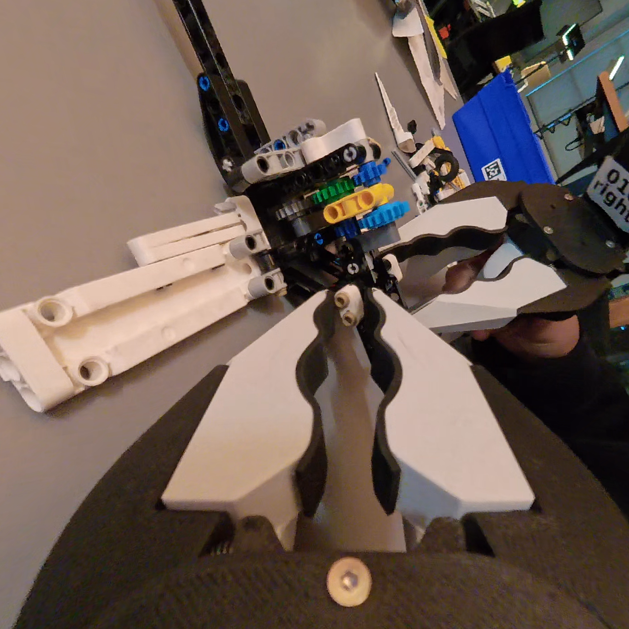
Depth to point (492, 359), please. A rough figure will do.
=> Approximately 309 mm
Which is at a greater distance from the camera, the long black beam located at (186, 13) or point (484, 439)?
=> The long black beam located at (186, 13)
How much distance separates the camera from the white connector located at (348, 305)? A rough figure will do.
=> Approximately 141 mm
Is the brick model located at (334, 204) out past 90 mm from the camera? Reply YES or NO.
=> YES
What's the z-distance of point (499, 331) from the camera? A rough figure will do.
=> Approximately 255 mm
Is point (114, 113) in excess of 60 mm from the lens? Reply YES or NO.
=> YES
